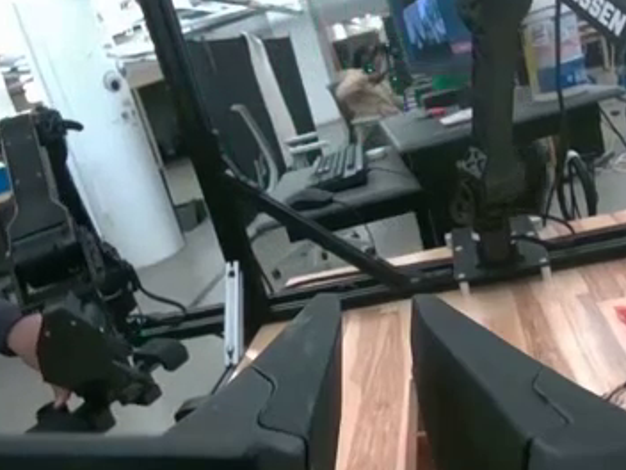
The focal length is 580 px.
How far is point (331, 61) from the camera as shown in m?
4.87

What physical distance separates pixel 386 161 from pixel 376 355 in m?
0.78

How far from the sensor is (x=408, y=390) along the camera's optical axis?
0.60 meters

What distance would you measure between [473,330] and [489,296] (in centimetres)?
68.8

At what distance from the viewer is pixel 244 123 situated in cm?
345.6

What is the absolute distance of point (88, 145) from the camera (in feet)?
12.97

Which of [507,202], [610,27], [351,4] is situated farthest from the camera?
[351,4]

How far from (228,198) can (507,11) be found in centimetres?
43.6

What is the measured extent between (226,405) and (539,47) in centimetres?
122.1

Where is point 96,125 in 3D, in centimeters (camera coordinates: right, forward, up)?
(-148.4, 395.2, 75.3)

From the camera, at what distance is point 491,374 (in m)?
0.07

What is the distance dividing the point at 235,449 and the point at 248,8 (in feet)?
16.99

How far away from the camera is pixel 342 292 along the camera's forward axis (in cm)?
84.8

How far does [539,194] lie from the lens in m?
0.77

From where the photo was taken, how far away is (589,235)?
792 millimetres

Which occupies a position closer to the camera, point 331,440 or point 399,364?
point 331,440

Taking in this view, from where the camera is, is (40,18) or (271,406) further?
(40,18)

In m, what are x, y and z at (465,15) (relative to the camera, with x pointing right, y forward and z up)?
(0.166, 0.619, 0.240)

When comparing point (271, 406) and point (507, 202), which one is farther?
point (507, 202)

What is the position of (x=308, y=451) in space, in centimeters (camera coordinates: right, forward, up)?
(0.0, 6.2, -2.3)

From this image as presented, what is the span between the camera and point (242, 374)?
2.92 inches

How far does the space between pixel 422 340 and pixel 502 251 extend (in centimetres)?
71.5

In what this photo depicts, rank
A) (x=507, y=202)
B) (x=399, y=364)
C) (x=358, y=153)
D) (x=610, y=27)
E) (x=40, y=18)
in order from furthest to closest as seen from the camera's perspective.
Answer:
1. (x=40, y=18)
2. (x=358, y=153)
3. (x=507, y=202)
4. (x=399, y=364)
5. (x=610, y=27)
